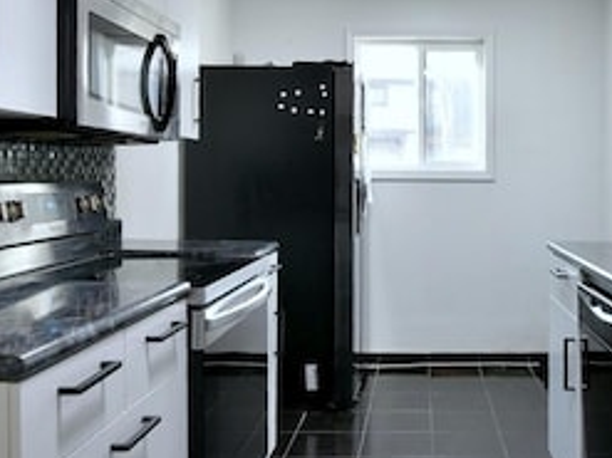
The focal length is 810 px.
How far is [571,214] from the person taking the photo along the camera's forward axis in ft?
15.8

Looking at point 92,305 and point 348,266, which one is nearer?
point 92,305

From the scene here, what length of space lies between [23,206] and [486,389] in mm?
2888

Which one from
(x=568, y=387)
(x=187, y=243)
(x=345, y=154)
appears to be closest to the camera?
(x=568, y=387)

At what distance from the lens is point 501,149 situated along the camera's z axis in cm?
482

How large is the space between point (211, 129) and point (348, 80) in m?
0.72

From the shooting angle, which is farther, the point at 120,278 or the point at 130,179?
the point at 130,179

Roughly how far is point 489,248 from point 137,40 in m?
2.98

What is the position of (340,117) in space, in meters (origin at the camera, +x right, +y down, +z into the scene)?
(0.18, -0.56, 4.07)

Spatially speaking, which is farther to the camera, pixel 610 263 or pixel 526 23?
pixel 526 23

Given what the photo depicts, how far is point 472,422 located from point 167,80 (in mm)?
2175

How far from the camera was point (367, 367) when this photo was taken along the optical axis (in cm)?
493

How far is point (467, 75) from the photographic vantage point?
491cm

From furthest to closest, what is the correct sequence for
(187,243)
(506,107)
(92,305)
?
(506,107) > (187,243) > (92,305)

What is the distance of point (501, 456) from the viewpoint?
10.9 ft

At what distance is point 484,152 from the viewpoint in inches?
192

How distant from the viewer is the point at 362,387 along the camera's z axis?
178 inches

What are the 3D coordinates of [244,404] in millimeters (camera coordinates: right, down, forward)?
(-161, 495, 2424)

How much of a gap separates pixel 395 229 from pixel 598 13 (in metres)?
1.81

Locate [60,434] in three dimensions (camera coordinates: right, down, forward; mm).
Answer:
(-371, 317, 1389)

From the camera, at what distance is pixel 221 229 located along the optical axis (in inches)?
165

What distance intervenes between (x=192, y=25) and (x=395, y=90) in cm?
213

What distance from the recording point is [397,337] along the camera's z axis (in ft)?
16.3
